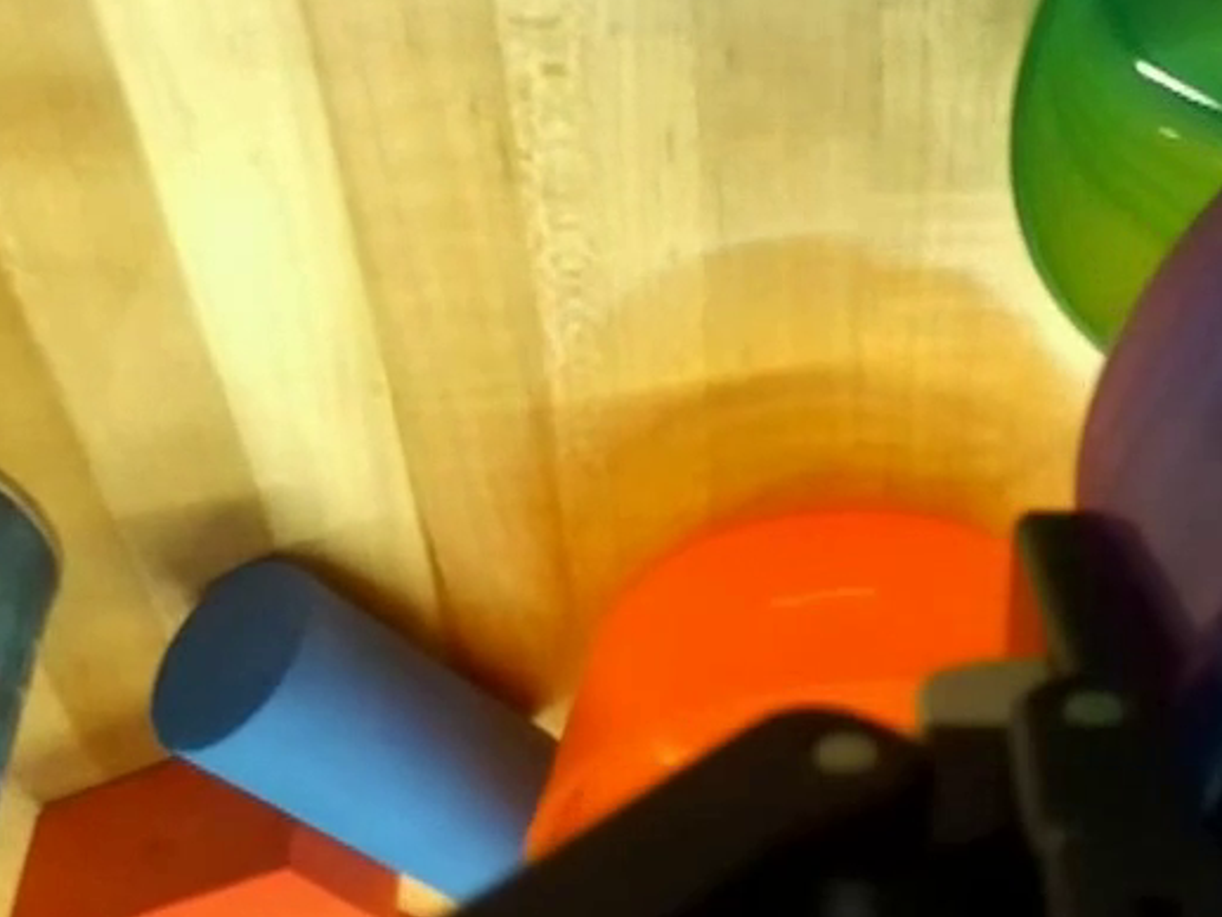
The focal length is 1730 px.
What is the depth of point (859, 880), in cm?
11.4
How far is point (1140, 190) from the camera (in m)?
0.252
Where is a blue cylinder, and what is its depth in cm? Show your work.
Pixel: (310, 707)
Edges: (304, 824), (407, 641)
Apparent size = √((407 − 304)² + (824 − 641)²) = 210 px
True size ≈ 3.7 cm
Depth = focal length × true size / apparent size = 1730 × 3.7 / 210 = 30.5 cm
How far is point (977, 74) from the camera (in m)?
0.250
